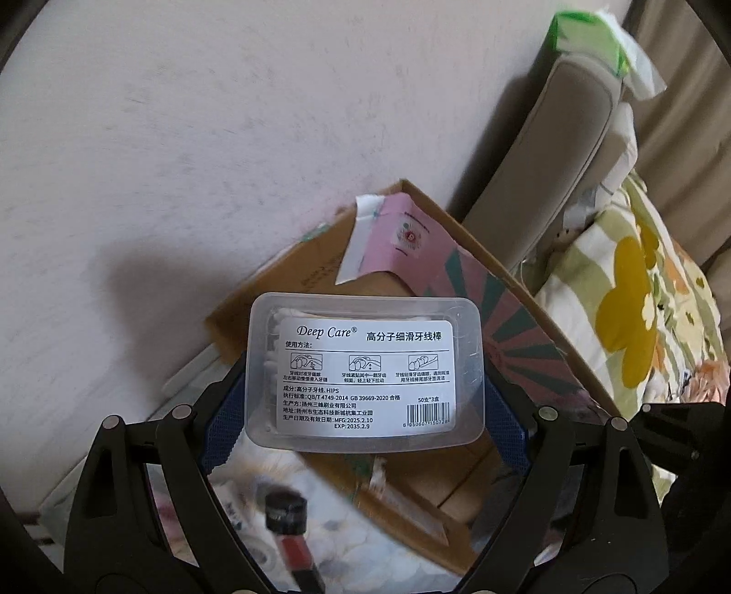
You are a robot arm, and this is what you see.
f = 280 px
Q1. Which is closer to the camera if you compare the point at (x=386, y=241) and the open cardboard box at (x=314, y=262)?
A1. open cardboard box at (x=314, y=262)

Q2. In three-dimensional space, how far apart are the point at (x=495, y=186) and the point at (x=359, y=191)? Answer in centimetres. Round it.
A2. 22

